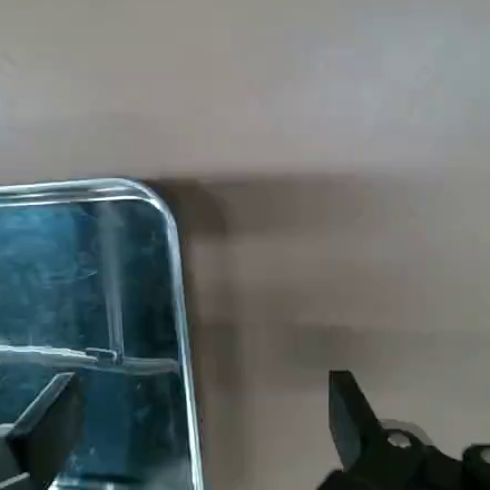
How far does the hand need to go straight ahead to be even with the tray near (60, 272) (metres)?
Approx. 0.068 m.

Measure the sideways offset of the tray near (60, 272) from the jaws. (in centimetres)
About 8.0 cm left.

